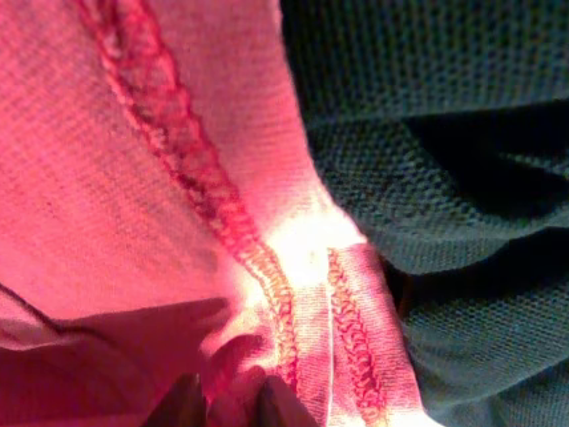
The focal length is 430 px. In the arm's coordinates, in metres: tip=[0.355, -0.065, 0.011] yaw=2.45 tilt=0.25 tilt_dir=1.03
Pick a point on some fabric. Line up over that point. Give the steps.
Fabric: at (479, 101)
Spot straight below the gripper: (228, 397)
Error right in the image ≈ 0.022 m
Error up in the image ≈ 0.072 m
Image right, in the arm's axes = (cos(yaw), sin(yaw)) = (cos(2.45), sin(2.45)) = (-0.770, 0.638)
Image up, in the arm's axes = (-sin(yaw), cos(yaw)) = (-0.638, -0.770)
Move = error right * image right + error up * image up = 0.022 * (-0.770, 0.638) + 0.072 * (-0.638, -0.770) = (-0.063, -0.041) m
Target = tip + move = (0.355, -0.065) + (-0.063, -0.041) = (0.292, -0.106) m
Length of the move = sqrt((-0.063)^2 + (-0.041)^2) = 0.075 m
Lined up already (within 0.02 m)? 0.075 >= 0.02, so no
